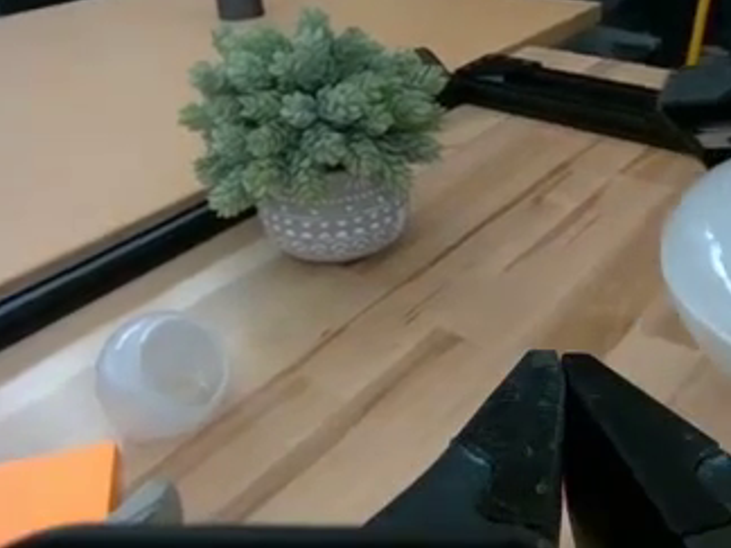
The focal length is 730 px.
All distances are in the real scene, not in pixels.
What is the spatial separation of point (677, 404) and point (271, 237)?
0.252 metres

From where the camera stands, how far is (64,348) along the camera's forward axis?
1.374ft

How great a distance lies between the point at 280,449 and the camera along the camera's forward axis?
0.334m

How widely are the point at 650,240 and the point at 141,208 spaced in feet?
1.184

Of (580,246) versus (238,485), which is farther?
(580,246)

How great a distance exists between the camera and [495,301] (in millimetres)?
407

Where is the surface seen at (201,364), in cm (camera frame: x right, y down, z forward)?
(-7.3, 4.1, 35.1)

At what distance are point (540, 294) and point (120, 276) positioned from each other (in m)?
0.251

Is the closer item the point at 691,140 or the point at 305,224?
the point at 691,140

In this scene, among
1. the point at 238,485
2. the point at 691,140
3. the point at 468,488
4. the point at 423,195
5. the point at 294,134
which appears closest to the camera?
the point at 468,488

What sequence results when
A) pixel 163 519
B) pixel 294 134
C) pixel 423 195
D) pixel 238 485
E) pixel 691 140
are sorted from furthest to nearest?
pixel 423 195
pixel 294 134
pixel 238 485
pixel 163 519
pixel 691 140

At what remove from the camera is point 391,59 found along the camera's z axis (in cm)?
41.8

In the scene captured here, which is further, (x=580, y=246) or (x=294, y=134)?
(x=580, y=246)

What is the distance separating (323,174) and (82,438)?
0.564 ft

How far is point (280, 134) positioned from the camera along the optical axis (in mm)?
392

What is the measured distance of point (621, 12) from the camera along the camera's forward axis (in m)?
2.726

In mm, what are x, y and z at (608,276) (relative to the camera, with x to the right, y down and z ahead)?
(142, 1, 414)

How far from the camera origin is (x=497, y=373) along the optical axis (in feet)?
1.175

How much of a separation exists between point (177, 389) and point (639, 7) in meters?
2.799

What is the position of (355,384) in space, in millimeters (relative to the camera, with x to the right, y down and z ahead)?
(-4, 54, 363)

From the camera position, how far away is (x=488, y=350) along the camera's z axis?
1.221 feet

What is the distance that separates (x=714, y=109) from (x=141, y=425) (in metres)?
0.267

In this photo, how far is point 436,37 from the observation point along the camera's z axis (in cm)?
88.7
